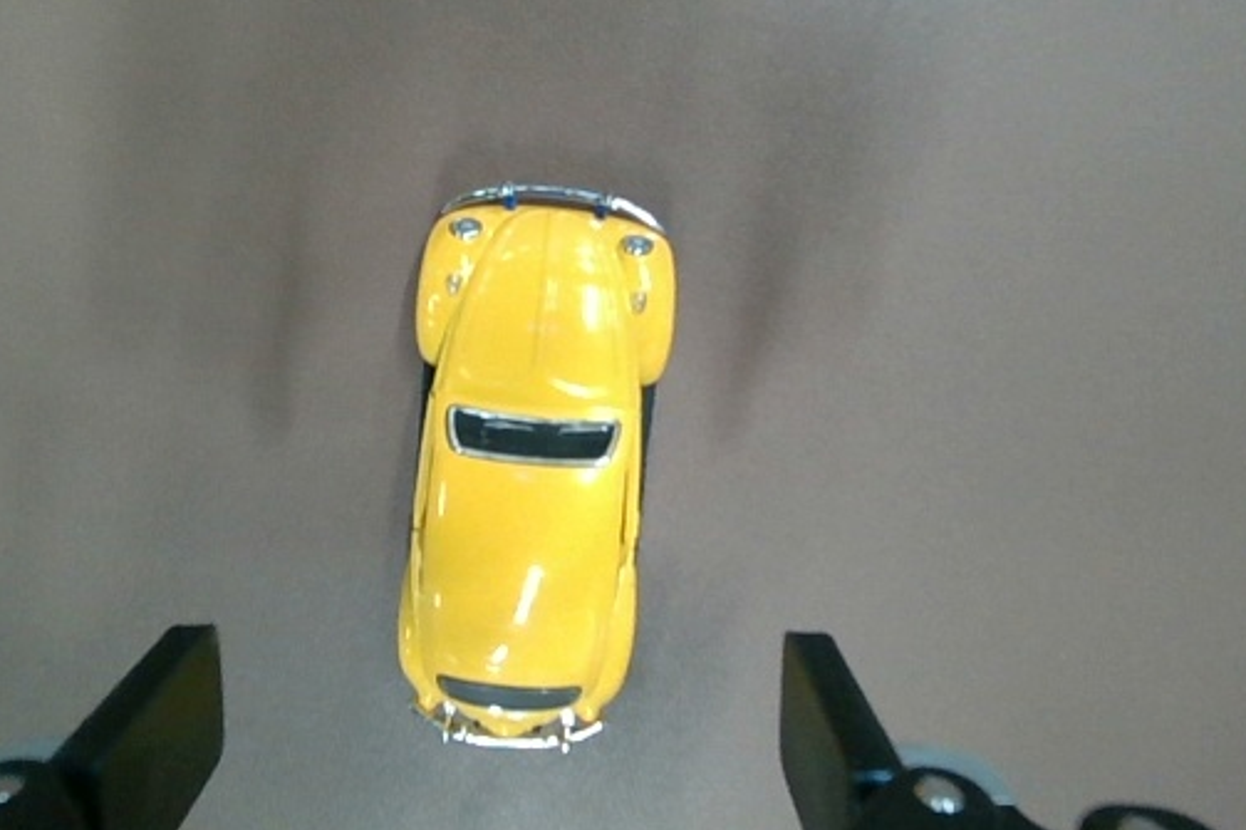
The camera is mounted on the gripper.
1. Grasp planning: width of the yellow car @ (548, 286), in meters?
0.040m
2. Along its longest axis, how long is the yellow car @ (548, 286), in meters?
0.110m
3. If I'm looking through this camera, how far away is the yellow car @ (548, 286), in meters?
0.168m
